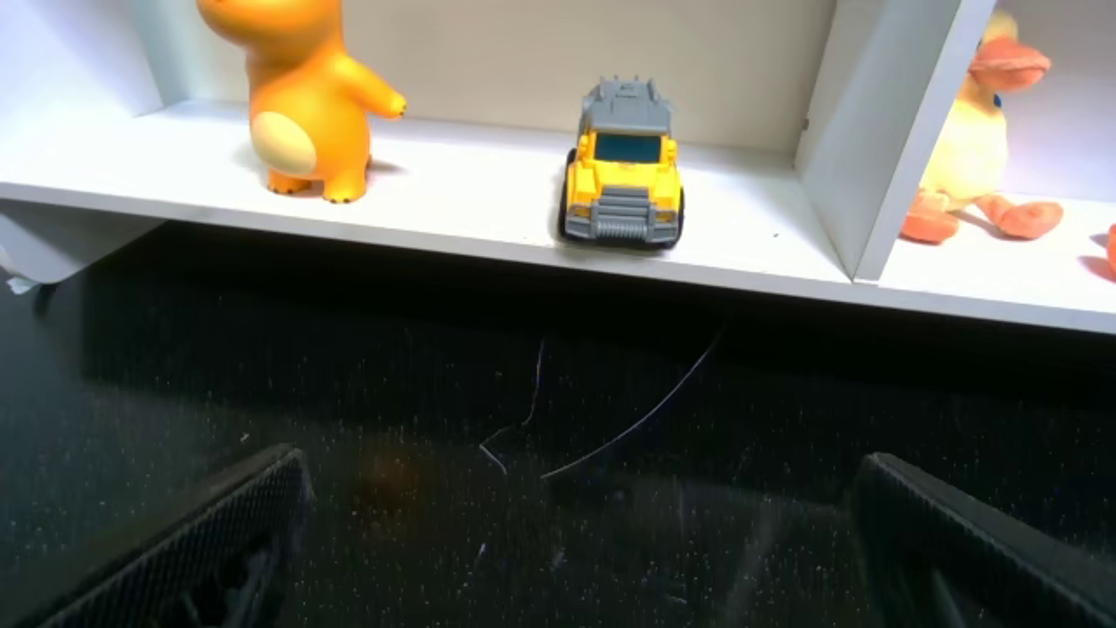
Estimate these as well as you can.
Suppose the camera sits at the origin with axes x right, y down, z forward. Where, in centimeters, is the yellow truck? (3.6, -5.3, 26.8)
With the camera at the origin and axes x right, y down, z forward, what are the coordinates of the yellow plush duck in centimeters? (24.1, -12.9, 29.1)
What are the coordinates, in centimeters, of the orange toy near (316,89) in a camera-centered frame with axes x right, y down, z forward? (-12.2, -12.0, 30.0)
